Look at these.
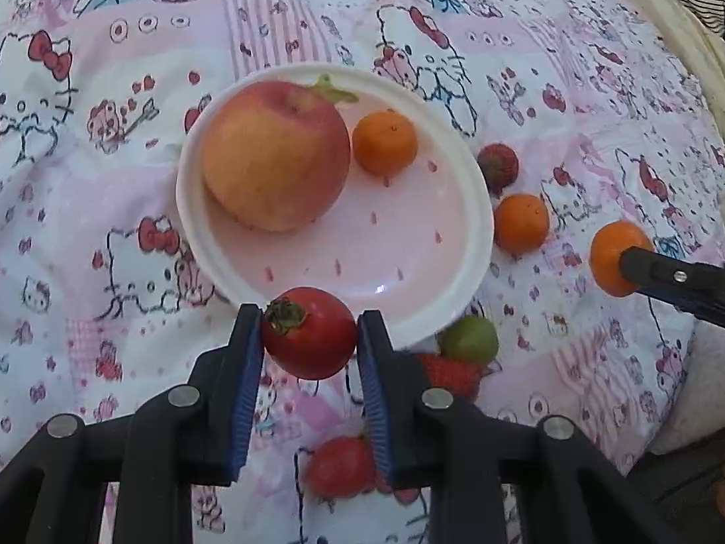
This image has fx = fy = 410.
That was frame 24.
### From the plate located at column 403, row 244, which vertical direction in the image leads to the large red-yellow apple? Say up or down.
Up.

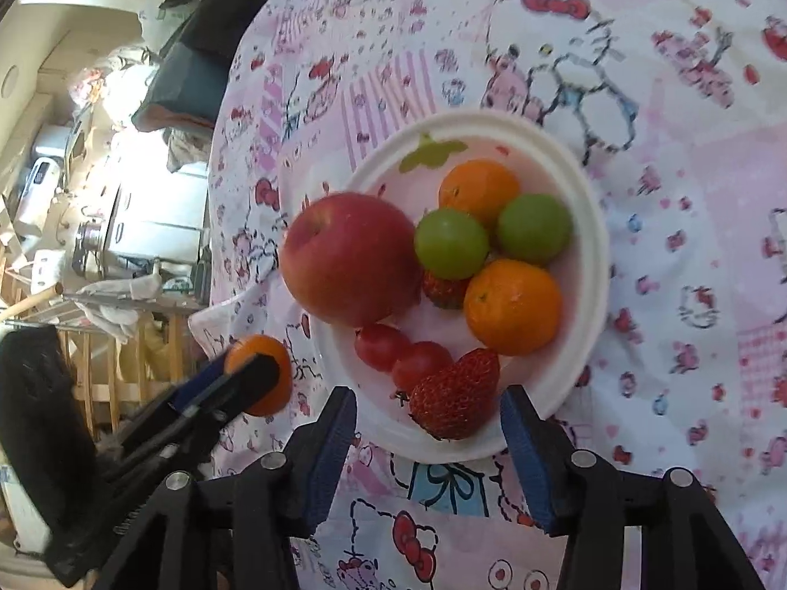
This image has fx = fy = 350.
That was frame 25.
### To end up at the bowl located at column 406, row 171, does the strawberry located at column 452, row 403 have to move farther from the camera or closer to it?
Farther.

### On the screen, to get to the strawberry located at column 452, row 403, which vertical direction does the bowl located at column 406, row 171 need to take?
Down.

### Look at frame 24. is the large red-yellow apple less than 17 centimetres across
Yes.

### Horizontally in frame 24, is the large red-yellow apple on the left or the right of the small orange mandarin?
Left.

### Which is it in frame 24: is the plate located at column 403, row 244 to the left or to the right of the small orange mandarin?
Left.

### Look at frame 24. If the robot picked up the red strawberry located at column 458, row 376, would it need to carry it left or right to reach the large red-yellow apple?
Left.

